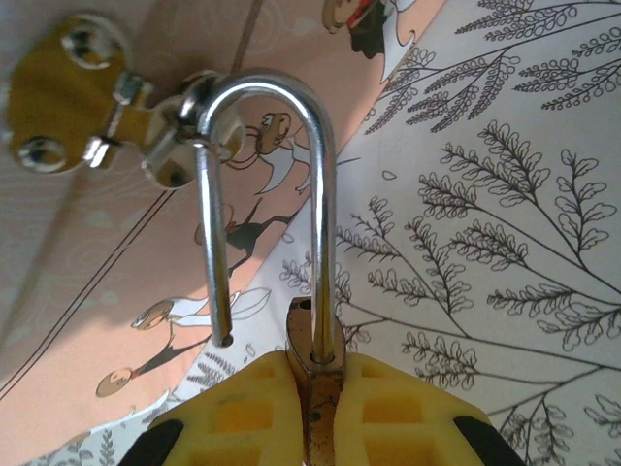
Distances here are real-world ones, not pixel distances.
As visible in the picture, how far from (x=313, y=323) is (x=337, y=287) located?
3.6 centimetres

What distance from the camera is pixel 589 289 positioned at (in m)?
0.082

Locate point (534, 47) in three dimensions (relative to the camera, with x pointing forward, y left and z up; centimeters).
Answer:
(8.9, -5.3, 4.4)

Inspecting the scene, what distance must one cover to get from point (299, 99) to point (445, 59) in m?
0.057

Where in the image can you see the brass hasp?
(68, 97)

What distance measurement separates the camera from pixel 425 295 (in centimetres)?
9.9

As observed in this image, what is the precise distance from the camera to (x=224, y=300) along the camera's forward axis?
0.082 m

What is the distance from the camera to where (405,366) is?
0.332 ft

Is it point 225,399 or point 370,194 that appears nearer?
point 225,399

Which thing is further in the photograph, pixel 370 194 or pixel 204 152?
pixel 370 194

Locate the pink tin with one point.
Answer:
[96,292]

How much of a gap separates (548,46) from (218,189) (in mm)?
83

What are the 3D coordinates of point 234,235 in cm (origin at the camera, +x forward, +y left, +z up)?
(11.9, 2.5, -0.1)

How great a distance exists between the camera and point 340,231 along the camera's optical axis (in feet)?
0.370

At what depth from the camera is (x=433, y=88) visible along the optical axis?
3.97 inches

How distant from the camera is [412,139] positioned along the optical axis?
0.338ft

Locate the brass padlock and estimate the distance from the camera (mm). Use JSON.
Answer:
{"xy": [312, 362], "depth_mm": 77}

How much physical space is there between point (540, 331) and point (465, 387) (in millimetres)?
23

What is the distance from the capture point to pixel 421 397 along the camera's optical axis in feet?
0.231

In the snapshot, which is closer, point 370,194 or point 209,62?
point 209,62
